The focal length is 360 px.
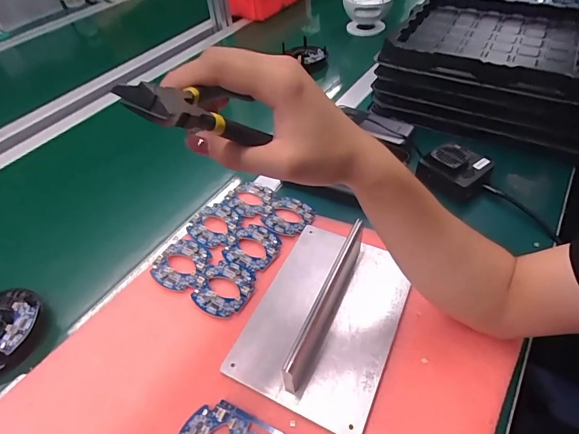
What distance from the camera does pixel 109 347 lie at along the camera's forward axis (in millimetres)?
372

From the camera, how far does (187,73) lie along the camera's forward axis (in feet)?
0.68

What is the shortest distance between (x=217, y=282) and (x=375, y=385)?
0.655ft

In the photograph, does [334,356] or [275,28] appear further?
[275,28]

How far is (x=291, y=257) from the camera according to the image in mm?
430

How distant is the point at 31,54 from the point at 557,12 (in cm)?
130.9

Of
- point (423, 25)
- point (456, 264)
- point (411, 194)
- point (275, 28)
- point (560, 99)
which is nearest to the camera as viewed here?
point (411, 194)

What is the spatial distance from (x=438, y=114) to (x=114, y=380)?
1.857 feet

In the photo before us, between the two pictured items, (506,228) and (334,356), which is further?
(506,228)

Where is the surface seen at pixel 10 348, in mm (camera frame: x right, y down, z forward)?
(-290, 137, 378)

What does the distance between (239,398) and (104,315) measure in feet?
0.58

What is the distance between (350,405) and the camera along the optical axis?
12.65 inches

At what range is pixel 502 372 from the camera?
13.38 inches

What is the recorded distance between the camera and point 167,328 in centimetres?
38.5

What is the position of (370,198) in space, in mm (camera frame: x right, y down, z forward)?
(58, -13, 262)

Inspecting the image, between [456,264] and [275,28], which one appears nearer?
[456,264]

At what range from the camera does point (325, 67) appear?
0.78 meters

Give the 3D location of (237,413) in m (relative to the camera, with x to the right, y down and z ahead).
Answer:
(-0.047, 0.177, 0.327)

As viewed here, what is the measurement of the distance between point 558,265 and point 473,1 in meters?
0.60

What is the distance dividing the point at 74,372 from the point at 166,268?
0.14 metres

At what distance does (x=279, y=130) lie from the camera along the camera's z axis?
0.22m

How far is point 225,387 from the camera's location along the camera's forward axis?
34.2 centimetres

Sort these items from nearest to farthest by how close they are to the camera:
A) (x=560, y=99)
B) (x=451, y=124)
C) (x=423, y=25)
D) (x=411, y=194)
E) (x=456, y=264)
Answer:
1. (x=411, y=194)
2. (x=456, y=264)
3. (x=560, y=99)
4. (x=451, y=124)
5. (x=423, y=25)
